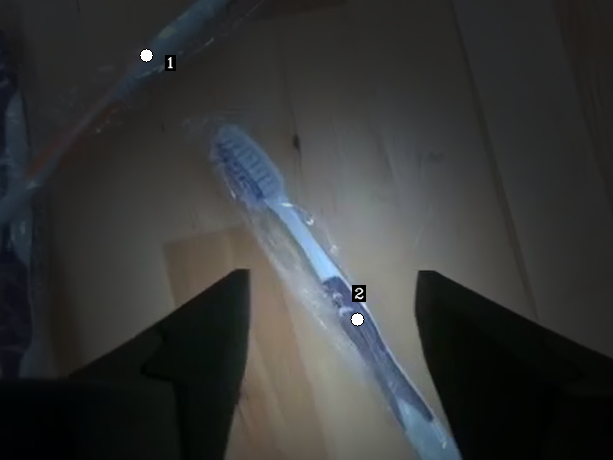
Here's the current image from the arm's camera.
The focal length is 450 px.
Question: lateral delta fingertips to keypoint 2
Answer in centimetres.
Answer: 1.3 centimeters to the right

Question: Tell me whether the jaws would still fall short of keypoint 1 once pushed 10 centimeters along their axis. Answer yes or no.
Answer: No

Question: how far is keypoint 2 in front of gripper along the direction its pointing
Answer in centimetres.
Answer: ~4.5 centimeters

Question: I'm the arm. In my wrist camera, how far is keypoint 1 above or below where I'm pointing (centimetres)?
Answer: 5.1 centimeters up

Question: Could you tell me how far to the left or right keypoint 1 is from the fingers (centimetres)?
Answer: 6.3 centimeters to the left

